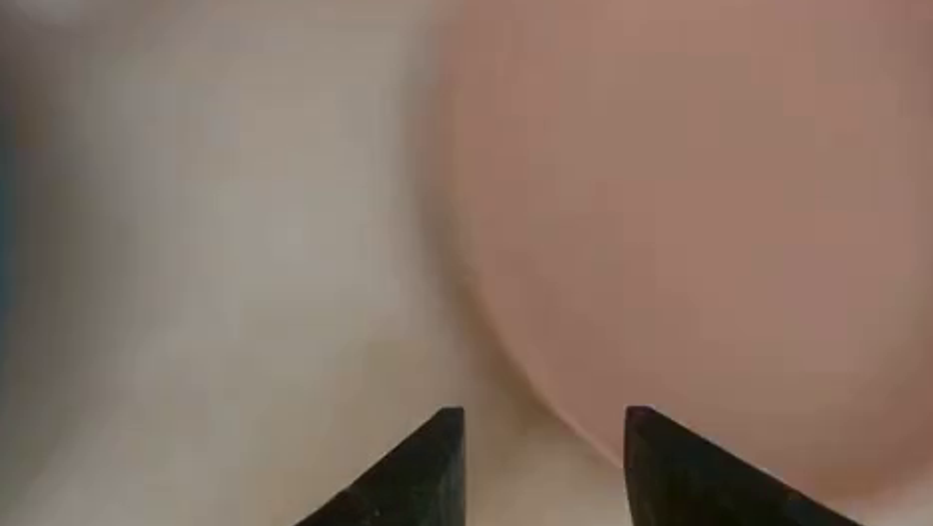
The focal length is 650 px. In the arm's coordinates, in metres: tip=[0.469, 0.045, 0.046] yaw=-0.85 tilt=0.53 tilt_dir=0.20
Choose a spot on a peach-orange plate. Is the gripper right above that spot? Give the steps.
Peach-orange plate: at (756, 217)
Going straight down, the gripper lands at: (482, 414)
Error right in the picture ~ 0.077 m
Error up in the picture ~ 0.052 m
Picture right, in the arm's axes = (cos(yaw), sin(yaw)) = (cos(-0.85), sin(-0.85)) = (0.660, -0.751)
Picture up, in the arm's axes = (-sin(yaw), cos(yaw)) = (0.751, 0.660)
Move = error right * picture right + error up * picture up = 0.077 * (0.660, -0.751) + 0.052 * (0.751, 0.660) = (0.090, -0.024) m
Target = tip + move = (0.469, 0.045) + (0.090, -0.024) = (0.559, 0.021) m
Distance to move = sqrt(0.090**2 + (-0.024)**2) = 0.093 m
Lined up (within 0.02 m)? 0.093 >= 0.02, so no
